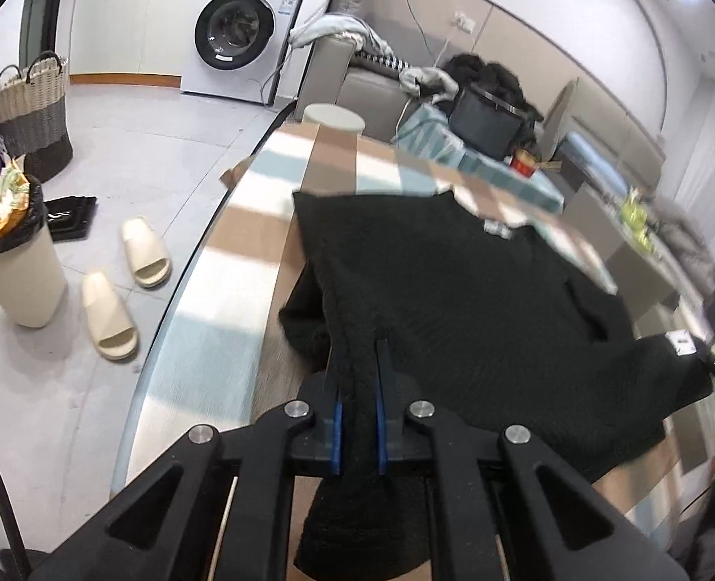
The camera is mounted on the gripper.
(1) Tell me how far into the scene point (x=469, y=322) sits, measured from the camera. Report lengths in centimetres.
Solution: 28.2
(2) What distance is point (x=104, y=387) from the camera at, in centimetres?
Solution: 53.8
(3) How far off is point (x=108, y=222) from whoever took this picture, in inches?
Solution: 32.3
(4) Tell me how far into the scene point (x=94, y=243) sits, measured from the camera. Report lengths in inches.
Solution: 29.5
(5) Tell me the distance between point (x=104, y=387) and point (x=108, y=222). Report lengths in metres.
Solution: 0.614
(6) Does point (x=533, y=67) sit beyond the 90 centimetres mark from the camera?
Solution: Yes
